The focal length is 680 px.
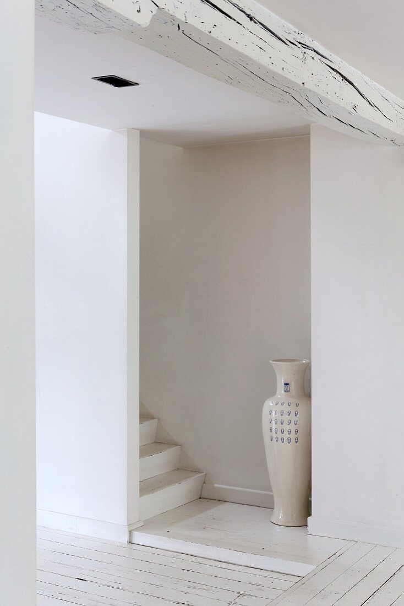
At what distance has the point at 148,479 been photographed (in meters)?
5.06

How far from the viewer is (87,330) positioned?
14.7ft

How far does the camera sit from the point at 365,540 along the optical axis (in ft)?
13.5

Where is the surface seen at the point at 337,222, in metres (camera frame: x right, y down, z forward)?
(0.84, -0.50, 4.24)

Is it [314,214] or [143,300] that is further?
[143,300]

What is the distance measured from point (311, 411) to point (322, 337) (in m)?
0.52

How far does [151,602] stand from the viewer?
3484 mm

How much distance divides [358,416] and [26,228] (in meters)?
3.37

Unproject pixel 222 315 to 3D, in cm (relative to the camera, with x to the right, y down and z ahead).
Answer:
(16, 9, 518)

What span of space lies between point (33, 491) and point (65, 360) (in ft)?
11.4

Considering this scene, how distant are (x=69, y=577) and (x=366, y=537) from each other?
5.82 feet

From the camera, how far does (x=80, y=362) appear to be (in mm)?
4531

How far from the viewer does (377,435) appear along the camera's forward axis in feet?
13.5

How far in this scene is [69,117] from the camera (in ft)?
13.3

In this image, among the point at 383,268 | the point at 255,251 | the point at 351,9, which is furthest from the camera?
the point at 255,251

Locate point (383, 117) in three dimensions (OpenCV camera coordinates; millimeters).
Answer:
(906, -925, 3385)

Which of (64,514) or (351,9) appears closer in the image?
(351,9)

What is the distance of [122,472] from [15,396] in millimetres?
3335

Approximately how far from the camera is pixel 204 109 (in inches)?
150

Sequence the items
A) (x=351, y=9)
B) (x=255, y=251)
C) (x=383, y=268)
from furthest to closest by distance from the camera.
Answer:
1. (x=255, y=251)
2. (x=383, y=268)
3. (x=351, y=9)

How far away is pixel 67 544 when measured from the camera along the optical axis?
4305 mm

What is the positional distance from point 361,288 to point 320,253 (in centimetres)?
35

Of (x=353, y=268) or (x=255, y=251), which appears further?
(x=255, y=251)
